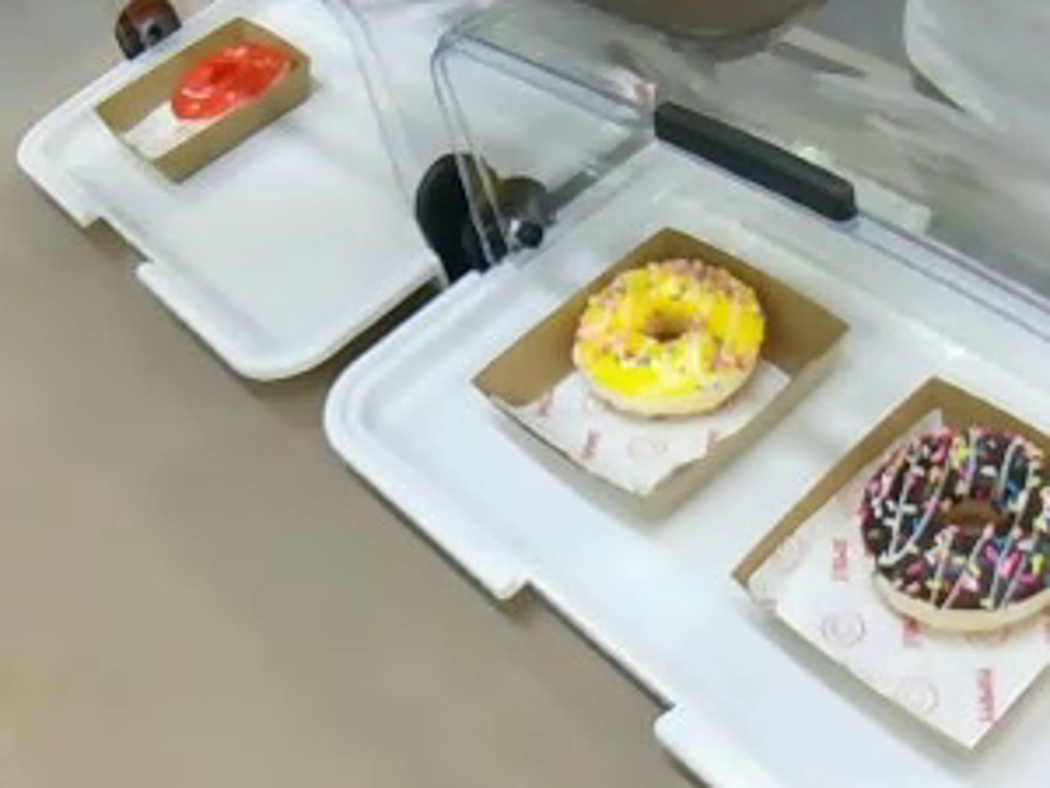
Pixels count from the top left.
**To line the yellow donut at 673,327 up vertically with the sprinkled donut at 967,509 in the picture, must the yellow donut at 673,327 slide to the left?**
no

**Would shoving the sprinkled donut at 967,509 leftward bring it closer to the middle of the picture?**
yes

